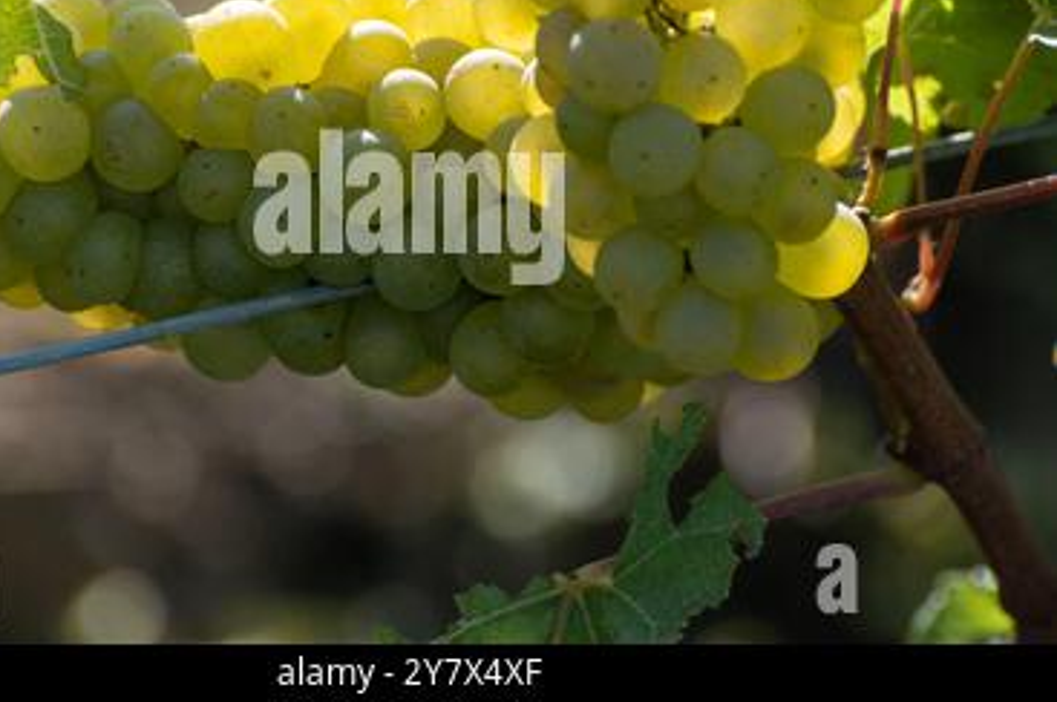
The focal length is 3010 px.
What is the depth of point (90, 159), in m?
0.469
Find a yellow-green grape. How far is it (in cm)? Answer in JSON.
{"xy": [312, 18], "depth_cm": 46.0}
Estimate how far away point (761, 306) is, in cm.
43.9
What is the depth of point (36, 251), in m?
0.463
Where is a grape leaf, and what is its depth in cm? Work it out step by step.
Pixel: (637, 571)
Endpoints: (447, 643), (747, 499)
Size in pixels = sqrt((747 - 447)^2 + (643 - 499)^2) = 333 px
True size ≈ 5.2 cm
Depth = focal length * true size / size in pixels = 3010 * 5.2 / 333 = 47.0 cm
